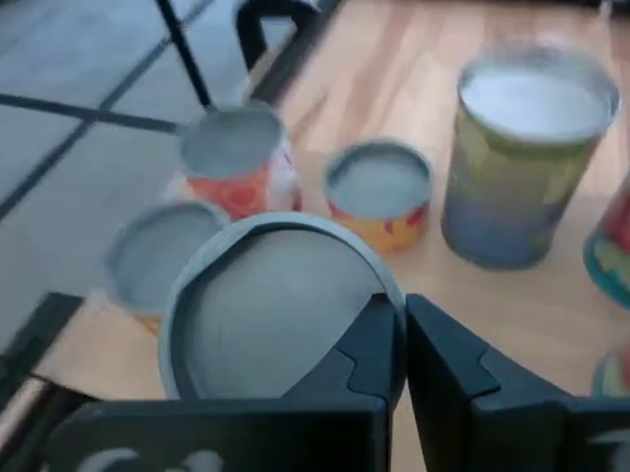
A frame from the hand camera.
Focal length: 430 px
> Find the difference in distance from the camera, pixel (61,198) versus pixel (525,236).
1.4 m.
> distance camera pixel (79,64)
2.1 m.
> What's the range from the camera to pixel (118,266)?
0.2 m.
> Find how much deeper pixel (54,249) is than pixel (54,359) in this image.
1.2 m.
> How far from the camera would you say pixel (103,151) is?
1.7 m.
